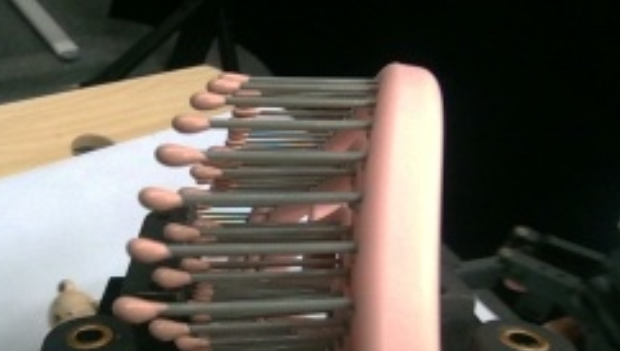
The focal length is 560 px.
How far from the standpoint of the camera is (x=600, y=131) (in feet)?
3.845

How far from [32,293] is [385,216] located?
359mm

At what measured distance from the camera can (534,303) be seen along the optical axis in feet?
1.221

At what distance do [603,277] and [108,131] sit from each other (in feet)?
1.406

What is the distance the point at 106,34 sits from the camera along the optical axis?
1837mm

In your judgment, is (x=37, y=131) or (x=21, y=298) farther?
(x=37, y=131)

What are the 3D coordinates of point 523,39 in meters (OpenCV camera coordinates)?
(0.418, -0.268, 1.206)

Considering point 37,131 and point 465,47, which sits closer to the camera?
point 37,131

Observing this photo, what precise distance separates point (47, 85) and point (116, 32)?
437mm

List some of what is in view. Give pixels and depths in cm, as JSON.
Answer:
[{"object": "brush", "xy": [393, 290], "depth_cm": 6.7}]

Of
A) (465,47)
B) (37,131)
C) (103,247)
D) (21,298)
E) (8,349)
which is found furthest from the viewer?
(465,47)

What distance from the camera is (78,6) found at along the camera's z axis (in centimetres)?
187.0

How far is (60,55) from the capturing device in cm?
162.1

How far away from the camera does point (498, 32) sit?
4.033ft

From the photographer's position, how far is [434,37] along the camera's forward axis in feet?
4.302

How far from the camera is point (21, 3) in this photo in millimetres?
1667

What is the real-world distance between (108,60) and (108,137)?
1339 millimetres

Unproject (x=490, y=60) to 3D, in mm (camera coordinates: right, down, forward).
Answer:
(370, -239, 1255)
